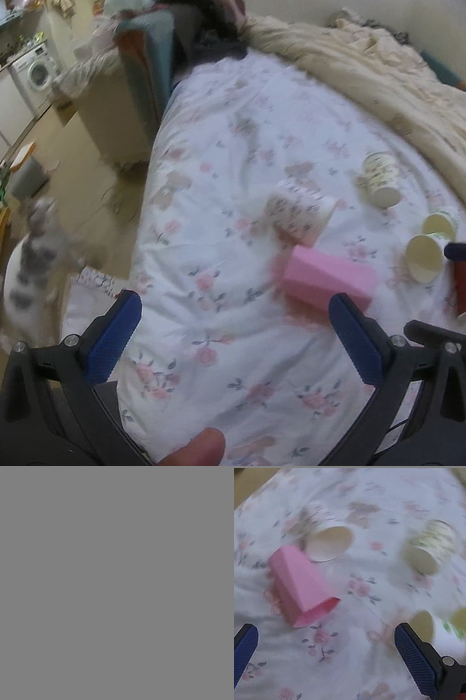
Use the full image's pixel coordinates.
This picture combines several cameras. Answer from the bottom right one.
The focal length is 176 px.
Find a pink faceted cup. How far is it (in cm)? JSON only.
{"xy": [302, 589], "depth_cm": 19.4}
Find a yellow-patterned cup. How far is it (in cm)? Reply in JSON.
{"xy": [431, 546], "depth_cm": 21.6}
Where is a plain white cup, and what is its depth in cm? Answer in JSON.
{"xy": [437, 633], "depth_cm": 15.8}
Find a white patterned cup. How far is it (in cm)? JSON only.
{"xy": [329, 542], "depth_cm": 24.4}
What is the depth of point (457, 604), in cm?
23.5
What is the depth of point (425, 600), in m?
0.241
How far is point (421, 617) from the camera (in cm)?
19.9
